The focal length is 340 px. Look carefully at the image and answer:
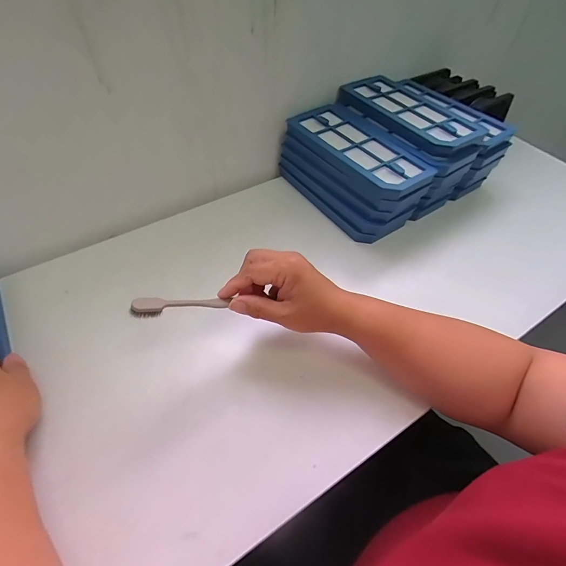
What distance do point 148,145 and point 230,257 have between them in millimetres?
260

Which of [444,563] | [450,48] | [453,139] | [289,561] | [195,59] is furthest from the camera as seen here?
[450,48]

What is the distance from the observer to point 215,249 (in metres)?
0.641

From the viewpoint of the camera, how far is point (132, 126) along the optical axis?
423 millimetres

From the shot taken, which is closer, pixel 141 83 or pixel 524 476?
pixel 524 476

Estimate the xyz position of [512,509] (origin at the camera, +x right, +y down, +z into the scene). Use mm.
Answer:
(145, 143, 218)

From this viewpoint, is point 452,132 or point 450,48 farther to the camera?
point 450,48

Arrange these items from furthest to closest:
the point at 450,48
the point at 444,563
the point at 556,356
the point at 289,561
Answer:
1. the point at 450,48
2. the point at 289,561
3. the point at 556,356
4. the point at 444,563

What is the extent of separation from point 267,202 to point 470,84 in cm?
39.1

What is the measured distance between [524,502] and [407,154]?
1.282 feet

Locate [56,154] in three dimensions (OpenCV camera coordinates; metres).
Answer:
(-0.281, -0.160, 0.427)

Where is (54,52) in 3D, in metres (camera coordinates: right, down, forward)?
(-0.250, -0.252, 0.375)

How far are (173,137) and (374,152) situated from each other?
27.0 cm

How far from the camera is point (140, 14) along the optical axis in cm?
34.3

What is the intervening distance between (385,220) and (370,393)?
8.81 inches

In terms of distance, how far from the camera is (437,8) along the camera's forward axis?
1.592ft

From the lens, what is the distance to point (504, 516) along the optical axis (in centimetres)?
21.5

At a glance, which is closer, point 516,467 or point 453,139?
point 516,467

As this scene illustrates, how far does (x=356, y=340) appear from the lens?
0.329 m

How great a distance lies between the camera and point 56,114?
1.340ft

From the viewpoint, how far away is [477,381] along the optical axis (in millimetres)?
301

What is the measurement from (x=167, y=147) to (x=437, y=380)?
423 millimetres

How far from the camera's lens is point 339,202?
48.0 cm
